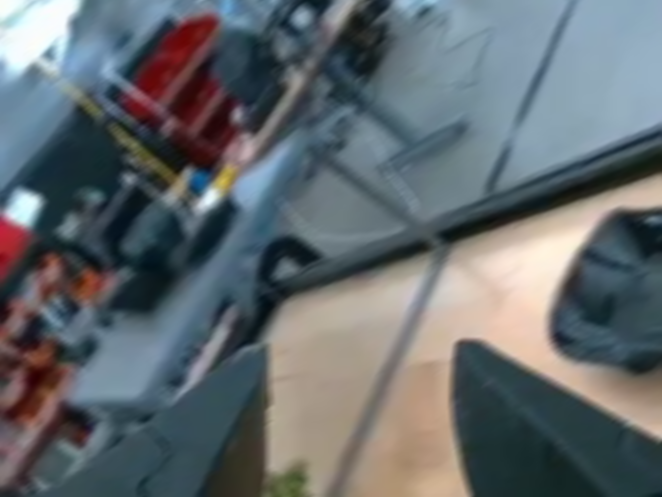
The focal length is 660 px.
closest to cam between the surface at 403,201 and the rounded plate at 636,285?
rounded plate at 636,285
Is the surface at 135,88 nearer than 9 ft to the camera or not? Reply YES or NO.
NO
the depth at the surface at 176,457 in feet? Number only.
0.2
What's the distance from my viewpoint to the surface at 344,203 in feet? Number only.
11.6
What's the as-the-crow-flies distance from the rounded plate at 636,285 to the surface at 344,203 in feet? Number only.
10.6
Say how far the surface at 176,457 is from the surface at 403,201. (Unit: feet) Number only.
10.1
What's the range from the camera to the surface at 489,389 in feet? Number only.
0.3
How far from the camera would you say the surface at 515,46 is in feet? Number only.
10.6
